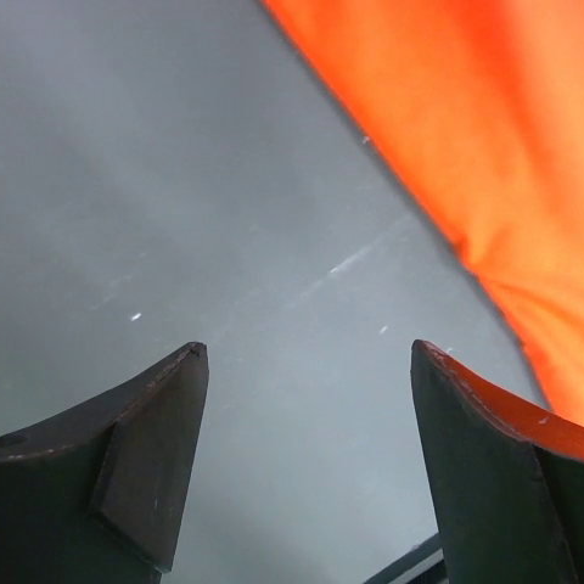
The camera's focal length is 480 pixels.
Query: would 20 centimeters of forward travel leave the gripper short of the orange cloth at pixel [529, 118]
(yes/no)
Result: no
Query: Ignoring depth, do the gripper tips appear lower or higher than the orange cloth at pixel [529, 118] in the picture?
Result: In the picture, the gripper tips appear lower than the orange cloth at pixel [529, 118].
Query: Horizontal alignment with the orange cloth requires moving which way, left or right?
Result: Should be right.
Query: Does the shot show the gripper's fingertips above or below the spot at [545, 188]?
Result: The gripper's fingertips appear below the spot at [545, 188] in the shot.
